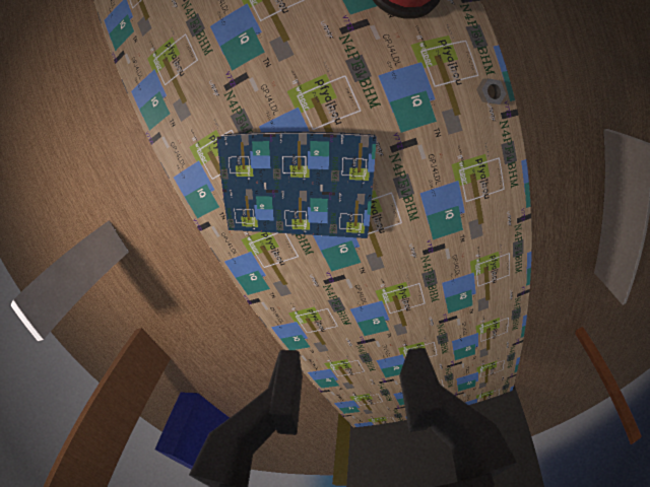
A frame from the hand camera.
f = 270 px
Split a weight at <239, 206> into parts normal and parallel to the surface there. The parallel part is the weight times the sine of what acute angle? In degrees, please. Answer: About 0°
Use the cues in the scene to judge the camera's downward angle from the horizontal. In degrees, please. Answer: About 60°
